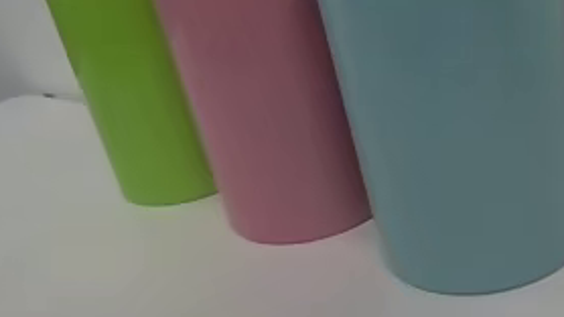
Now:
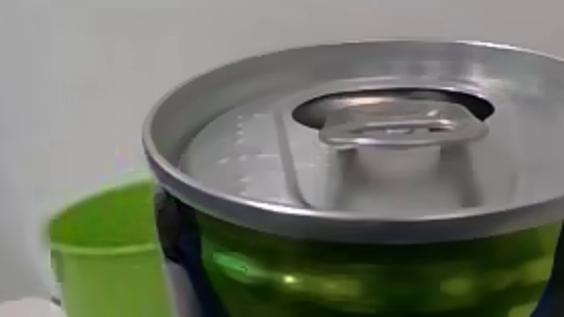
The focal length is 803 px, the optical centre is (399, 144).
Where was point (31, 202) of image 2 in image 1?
[12, 2]
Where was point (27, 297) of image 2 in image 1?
[21, 93]
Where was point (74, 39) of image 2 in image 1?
out of view
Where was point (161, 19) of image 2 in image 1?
out of view
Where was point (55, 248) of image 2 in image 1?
out of view
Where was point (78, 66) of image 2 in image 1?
out of view
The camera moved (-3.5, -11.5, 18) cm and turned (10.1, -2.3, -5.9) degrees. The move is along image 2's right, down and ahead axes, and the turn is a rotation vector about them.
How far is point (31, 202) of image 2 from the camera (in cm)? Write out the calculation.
In image 1: (12, 2)
Lens distortion: small
Without the rotation = (12, 2) rotated by (-10.1, 2.3, 5.9) degrees = (67, 110)
Shift in y = 110 - 202 = -92 px
Pixels from centre = 110 - 144 = -34 px
Depth = (focal length × move down - pixels from centre × move ahead) / shift = (803 × (-11.5) - (-34) × 18) / (-92) = (-9234.5 - (-612)) / (-92) = -8622.5 / (-92) = 93.7 cm
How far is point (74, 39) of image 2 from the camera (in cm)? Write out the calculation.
In image 1: out of view, so can't triangulate
Estimated depth ≈ 75.9 cm
